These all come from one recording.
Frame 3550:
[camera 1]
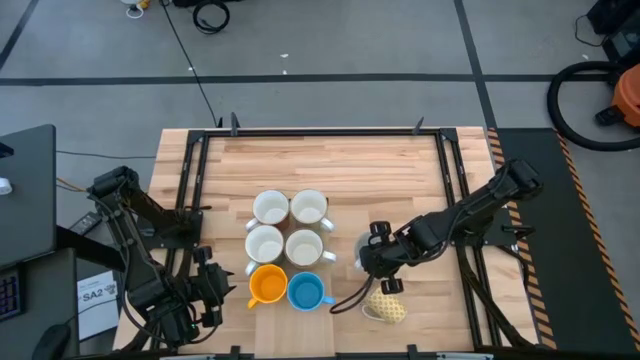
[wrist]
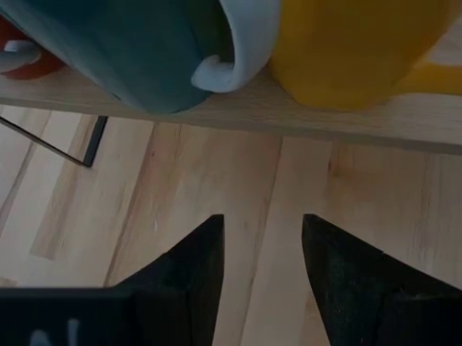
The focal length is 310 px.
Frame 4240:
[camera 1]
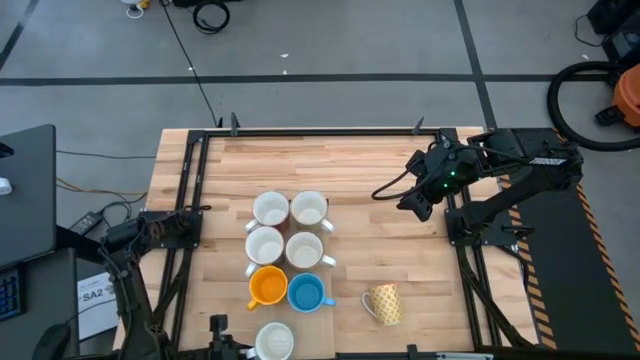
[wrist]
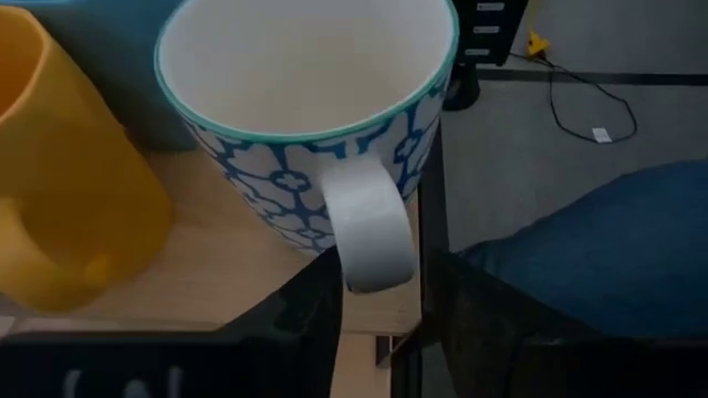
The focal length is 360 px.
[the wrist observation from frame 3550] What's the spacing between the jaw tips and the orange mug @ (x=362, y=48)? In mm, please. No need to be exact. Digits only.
65

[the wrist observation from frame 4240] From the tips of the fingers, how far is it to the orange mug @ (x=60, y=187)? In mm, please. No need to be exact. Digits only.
110

